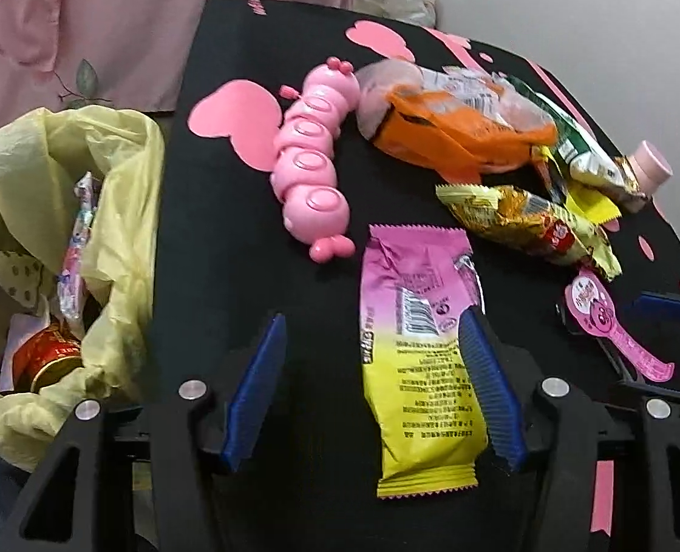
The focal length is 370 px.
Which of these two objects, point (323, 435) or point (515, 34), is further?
point (515, 34)

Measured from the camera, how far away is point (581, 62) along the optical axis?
0.757 m

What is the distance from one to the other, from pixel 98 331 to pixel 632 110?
3.414 feet

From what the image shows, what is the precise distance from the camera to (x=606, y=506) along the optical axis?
0.438 feet

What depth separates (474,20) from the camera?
1.228 metres

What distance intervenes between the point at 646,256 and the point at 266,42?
0.409 metres

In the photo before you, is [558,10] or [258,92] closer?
[258,92]

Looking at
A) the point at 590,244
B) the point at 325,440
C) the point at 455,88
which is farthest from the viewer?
the point at 455,88

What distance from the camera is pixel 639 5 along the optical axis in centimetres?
49.8

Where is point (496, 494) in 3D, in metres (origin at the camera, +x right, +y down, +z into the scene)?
(0.067, 0.101, 0.137)

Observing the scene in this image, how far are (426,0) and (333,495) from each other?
6.328 feet

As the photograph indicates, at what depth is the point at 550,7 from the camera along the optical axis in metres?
0.808

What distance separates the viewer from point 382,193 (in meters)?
0.213

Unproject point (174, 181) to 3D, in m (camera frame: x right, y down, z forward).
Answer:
(-0.089, -0.048, 0.180)

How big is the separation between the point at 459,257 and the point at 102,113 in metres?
0.249

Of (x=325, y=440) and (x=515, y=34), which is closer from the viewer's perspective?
(x=325, y=440)

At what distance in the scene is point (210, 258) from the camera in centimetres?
16.2

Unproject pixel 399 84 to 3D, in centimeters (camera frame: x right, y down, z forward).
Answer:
(3.3, -10.9, 19.1)

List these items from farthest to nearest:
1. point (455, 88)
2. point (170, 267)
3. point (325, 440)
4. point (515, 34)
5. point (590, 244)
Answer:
point (515, 34)
point (455, 88)
point (590, 244)
point (170, 267)
point (325, 440)

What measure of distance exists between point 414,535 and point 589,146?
285mm

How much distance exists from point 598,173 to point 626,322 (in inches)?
4.68

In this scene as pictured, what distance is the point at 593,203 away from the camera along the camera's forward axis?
245mm

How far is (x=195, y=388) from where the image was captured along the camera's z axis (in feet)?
0.264
